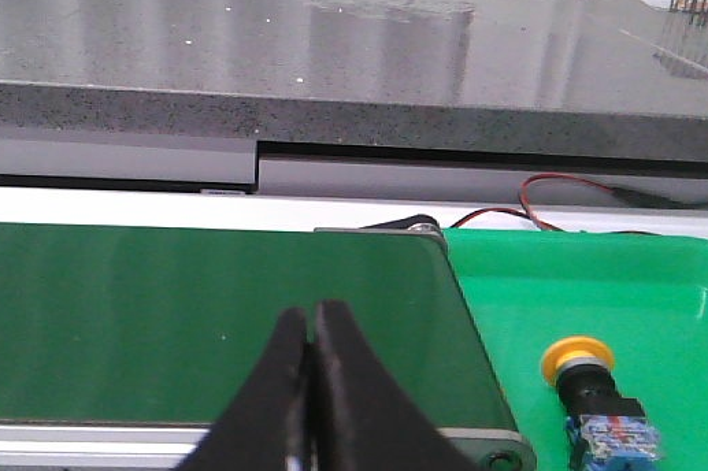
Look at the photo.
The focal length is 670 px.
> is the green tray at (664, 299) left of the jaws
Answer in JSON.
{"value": false}
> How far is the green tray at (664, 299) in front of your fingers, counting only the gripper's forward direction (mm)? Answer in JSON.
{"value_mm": 318}
